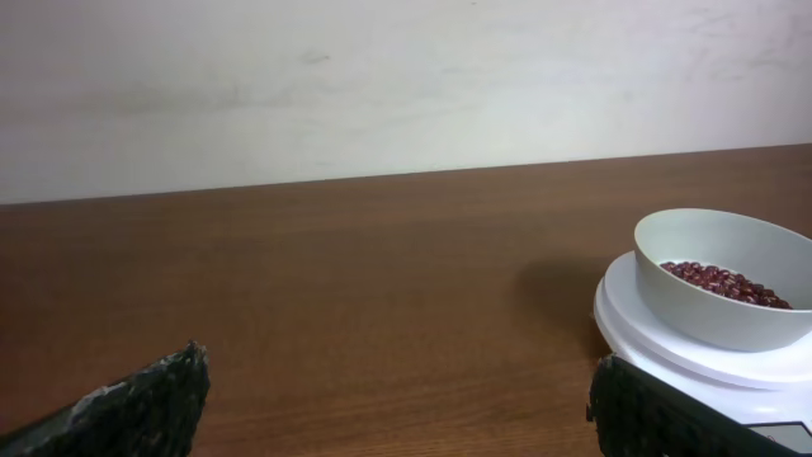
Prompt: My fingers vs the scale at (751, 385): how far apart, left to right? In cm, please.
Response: 21.2 cm right

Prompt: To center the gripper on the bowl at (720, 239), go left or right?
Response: right

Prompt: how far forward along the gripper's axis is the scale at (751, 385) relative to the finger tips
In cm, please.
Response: about 11.3 cm

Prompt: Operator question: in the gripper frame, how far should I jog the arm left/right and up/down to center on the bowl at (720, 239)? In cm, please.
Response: 24.7 cm right, 7.6 cm down

